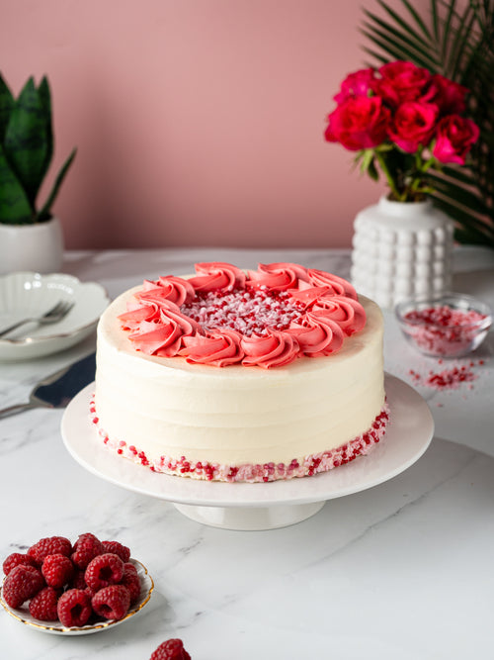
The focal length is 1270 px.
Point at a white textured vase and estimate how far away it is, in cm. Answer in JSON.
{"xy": [401, 251], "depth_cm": 132.1}
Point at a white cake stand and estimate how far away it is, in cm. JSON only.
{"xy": [260, 496], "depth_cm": 87.8}
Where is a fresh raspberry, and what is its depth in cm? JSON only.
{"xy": [49, 548], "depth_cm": 86.5}
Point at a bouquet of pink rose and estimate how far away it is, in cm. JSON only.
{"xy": [402, 125], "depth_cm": 126.2}
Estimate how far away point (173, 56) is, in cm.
150.5
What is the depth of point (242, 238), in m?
1.620
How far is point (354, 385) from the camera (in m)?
0.918
